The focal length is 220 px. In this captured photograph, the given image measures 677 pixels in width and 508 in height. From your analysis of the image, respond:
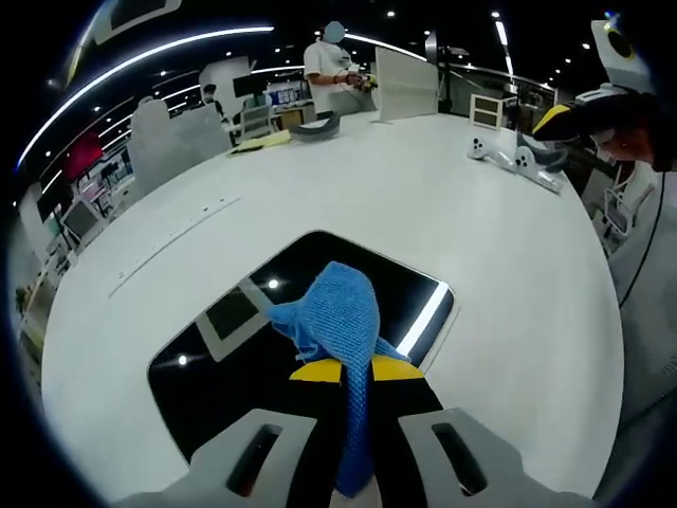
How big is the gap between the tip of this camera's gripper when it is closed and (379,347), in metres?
0.02

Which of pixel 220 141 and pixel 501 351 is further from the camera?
pixel 220 141

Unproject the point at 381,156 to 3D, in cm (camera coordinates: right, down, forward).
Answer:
(6.4, -21.7, 43.4)

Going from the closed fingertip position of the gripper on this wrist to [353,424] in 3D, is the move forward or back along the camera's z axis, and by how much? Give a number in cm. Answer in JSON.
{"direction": "back", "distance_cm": 5.1}

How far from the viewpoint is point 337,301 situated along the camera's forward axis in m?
0.12

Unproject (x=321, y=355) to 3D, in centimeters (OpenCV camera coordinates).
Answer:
(-1.6, 5.1, 11.1)

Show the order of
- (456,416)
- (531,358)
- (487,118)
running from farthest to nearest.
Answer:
(487,118) > (531,358) > (456,416)

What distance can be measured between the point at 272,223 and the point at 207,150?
2.698 ft

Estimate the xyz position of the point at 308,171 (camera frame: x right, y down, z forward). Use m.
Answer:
(-0.080, -0.163, 0.391)

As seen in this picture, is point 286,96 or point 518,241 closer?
point 518,241

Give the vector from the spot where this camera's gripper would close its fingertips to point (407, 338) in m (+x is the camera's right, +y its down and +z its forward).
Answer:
(0.040, 0.001, 0.013)

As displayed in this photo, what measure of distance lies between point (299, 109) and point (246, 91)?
53.66 inches

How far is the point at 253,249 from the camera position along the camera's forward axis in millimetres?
230

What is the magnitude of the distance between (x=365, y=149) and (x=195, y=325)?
1.591ft

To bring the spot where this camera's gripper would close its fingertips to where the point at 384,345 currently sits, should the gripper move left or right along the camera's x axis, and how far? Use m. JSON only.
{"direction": "right", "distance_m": 0.022}

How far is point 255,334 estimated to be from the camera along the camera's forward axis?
14.6 cm

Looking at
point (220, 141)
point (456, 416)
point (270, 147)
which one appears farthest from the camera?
point (220, 141)

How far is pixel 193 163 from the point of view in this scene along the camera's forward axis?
0.70m

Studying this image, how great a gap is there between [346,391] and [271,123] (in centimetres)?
333.7

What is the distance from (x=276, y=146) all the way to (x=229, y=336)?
26.01 inches

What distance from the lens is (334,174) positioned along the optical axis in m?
0.37

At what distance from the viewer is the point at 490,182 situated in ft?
1.06

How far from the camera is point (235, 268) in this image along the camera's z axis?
20.9cm

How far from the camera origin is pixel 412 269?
183 mm

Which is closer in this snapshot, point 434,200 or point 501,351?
point 501,351

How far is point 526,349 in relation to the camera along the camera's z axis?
0.12m

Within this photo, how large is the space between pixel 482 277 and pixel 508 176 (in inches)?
12.96
